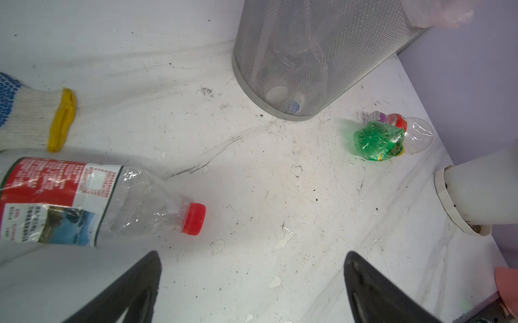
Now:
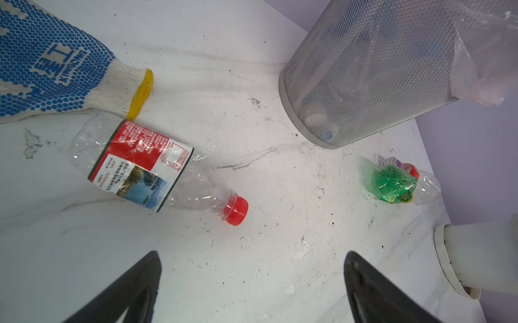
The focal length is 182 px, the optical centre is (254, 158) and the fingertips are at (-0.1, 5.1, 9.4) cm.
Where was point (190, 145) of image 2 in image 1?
[123, 162]
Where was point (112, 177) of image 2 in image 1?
[23, 226]
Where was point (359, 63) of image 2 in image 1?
[299, 15]
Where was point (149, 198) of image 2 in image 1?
[79, 236]
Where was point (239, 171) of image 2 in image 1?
[198, 172]
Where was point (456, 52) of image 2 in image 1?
out of view
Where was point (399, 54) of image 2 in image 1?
out of view
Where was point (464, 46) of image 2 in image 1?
out of view
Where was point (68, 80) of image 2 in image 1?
out of view
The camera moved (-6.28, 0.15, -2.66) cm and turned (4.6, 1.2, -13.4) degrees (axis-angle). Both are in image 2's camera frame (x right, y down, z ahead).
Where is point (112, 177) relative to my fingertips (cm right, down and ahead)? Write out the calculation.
Same point in image 1: (23, 226)
Lens distortion: small
Corrected for the turn = (23, 226) rotated by (-4.6, -1.2, 13.4) degrees = (-4, 186)
Disparity in x = -4 − 112 = -116 px
Pixels from centre = -4 − 254 = -258 px
Depth = (focal length × move right − pixels from centre × move ahead) / disparity = (182 × (-6.28) − (-258) × (-2.66)) / (-116) = (-1142.96 − 686.28) / (-116) = -1829.24 / (-116) = 15.8 cm
Right of the camera ≈ -12.3 cm
Down from the camera ≈ 1.5 cm
Offset = (right, down, depth) − fingertips = (-12.3, 1.5, 15.8) − (-0.1, 5.1, 9.4) = (-12.2, -3.6, 6.4) cm
Is that point where the fingertips would close? no
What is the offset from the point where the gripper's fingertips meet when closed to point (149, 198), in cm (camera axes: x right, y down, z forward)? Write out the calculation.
Same point in image 1: (79, 236)
Lens distortion: small
Corrected for the turn = (79, 236) rotated by (-4.6, -1.2, 13.4) degrees = (50, 210)
Disparity in x = 50 − 149 = -99 px
Pixels from centre = 50 − 254 = -204 px
Depth = (focal length × move right − pixels from centre × move ahead) / disparity = (182 × (-6.28) − (-204) × (-2.66)) / (-99) = (-1142.96 − 542.64) / (-99) = -1685.6 / (-99) = 17.0 cm
Right of the camera ≈ -9.8 cm
Down from the camera ≈ 3.5 cm
Offset = (right, down, depth) − fingertips = (-9.8, 3.5, 17.0) − (-0.1, 5.1, 9.4) = (-9.7, -1.6, 7.6) cm
Is that point where the fingertips would close? no
